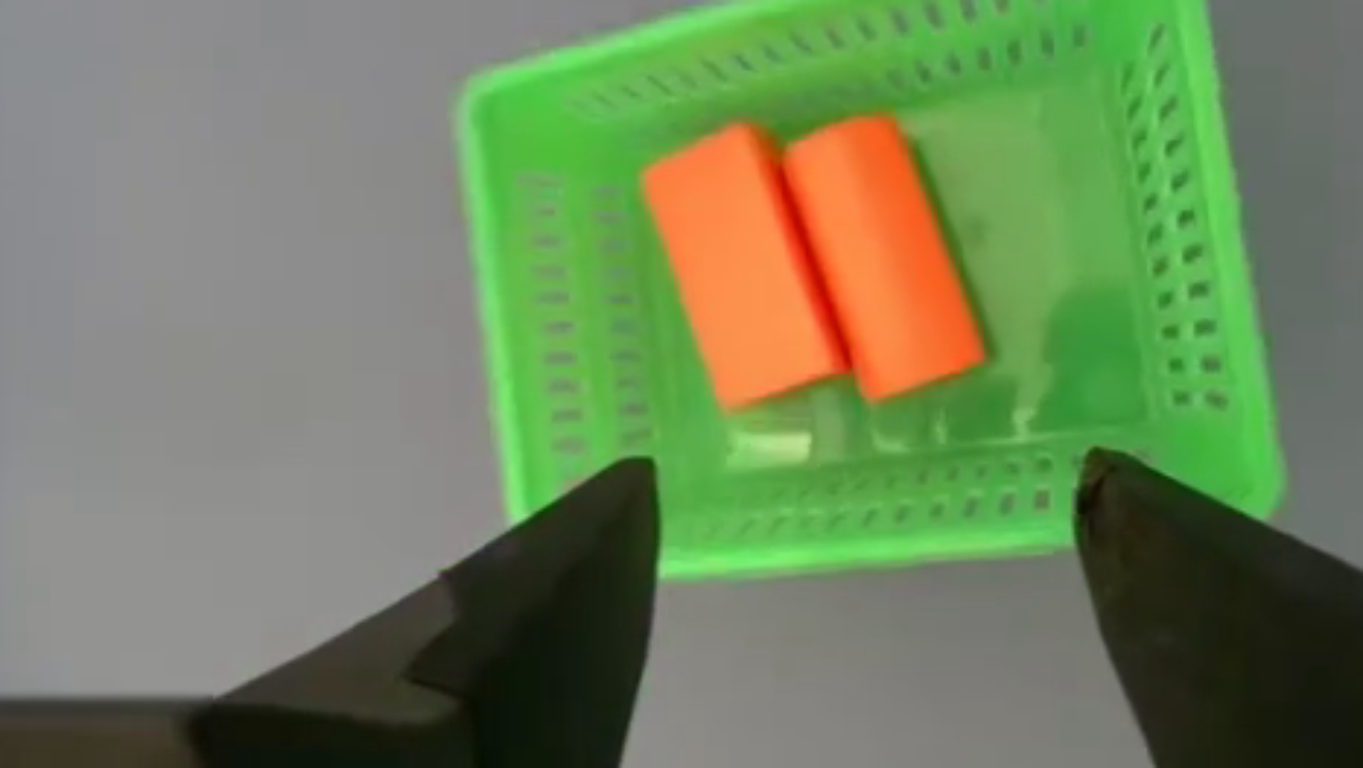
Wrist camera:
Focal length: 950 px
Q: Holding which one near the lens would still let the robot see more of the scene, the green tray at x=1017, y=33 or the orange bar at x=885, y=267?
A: the orange bar
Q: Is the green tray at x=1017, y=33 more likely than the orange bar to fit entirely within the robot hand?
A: no
